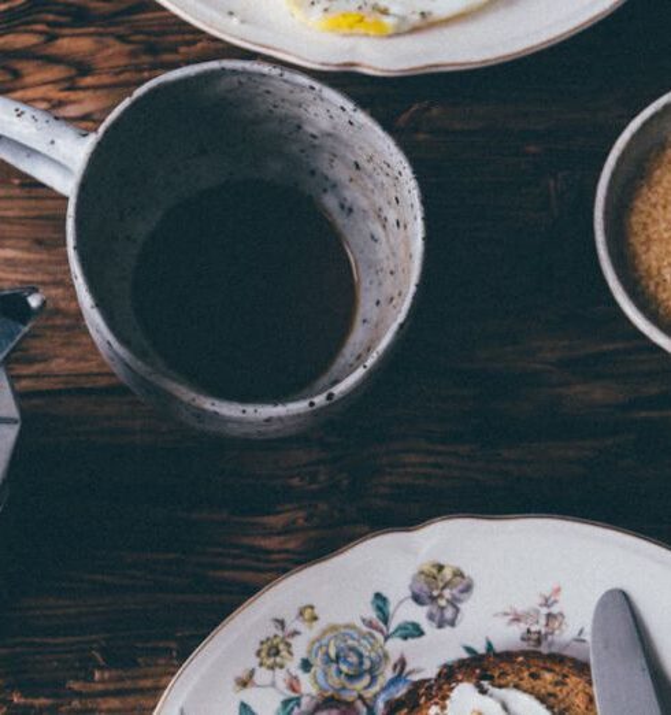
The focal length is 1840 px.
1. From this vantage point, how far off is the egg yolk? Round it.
About 58 cm
